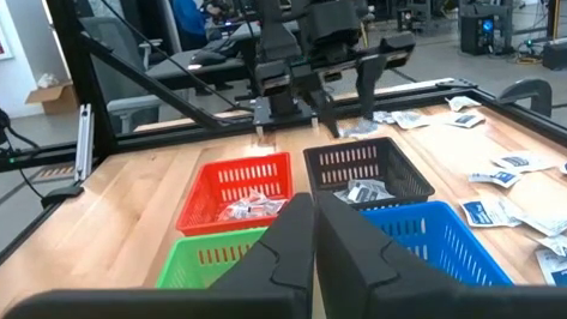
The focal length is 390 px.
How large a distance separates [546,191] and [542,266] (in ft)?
0.453

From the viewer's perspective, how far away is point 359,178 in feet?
1.659

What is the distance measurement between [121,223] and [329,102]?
0.310 metres

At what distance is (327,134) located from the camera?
0.695m

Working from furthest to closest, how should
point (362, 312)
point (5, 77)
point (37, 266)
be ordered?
1. point (5, 77)
2. point (37, 266)
3. point (362, 312)

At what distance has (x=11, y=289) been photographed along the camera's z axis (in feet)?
1.355

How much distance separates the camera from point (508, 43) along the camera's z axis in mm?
3975

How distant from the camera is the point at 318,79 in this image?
432 millimetres

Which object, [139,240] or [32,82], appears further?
[32,82]

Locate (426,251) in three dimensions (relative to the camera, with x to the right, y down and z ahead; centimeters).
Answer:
(12.4, 7.9, 34.3)

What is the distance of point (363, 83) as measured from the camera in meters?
0.432

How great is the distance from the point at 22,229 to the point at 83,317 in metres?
0.644

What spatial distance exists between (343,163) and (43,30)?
4.408 m

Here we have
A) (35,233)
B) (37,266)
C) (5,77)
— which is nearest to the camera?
(37,266)

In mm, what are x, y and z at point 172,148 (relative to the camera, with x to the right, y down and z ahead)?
(-217, -23, 757)

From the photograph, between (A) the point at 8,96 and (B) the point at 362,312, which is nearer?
(B) the point at 362,312

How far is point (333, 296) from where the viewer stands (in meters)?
0.084

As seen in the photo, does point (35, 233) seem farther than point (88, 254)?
Yes

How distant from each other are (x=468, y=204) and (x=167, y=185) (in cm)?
41.6

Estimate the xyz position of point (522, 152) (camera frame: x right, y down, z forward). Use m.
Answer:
(0.319, -0.009, 0.521)

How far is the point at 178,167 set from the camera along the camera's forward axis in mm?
660

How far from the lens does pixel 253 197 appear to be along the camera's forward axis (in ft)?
1.594

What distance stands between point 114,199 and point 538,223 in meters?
0.538
